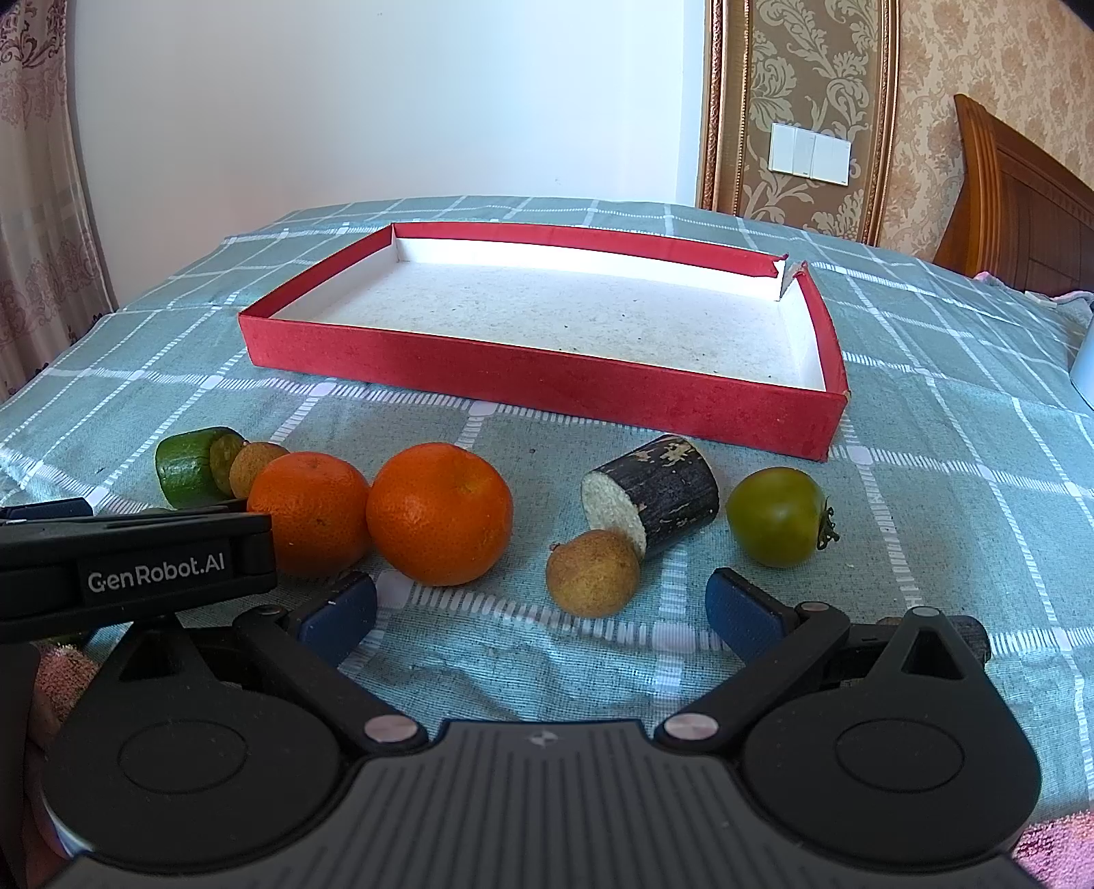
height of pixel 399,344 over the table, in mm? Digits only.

27

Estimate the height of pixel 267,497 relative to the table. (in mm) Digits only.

33

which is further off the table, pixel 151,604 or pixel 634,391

pixel 151,604

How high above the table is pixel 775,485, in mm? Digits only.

27

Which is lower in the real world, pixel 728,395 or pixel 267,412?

pixel 267,412

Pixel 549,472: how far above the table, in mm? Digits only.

0

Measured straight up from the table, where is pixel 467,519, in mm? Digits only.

28

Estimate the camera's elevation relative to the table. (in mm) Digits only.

131

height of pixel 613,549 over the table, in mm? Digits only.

21

